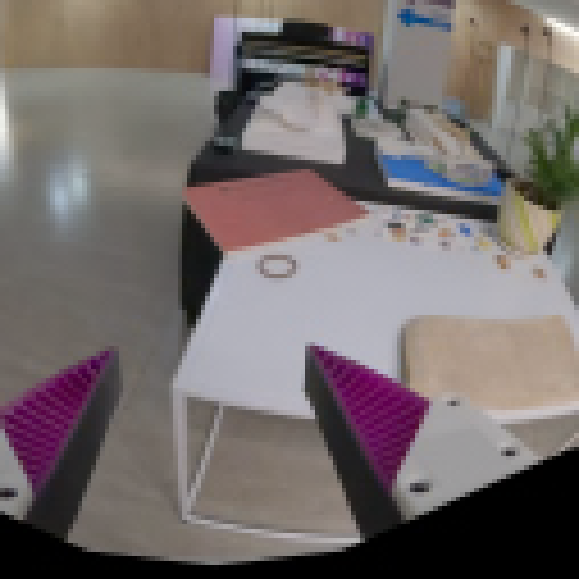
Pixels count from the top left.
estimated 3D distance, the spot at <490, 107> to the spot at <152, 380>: 6.4 meters.
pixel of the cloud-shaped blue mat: Cloud-shaped blue mat not visible.
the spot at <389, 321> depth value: 0.7 meters.
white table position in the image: <275, 335>
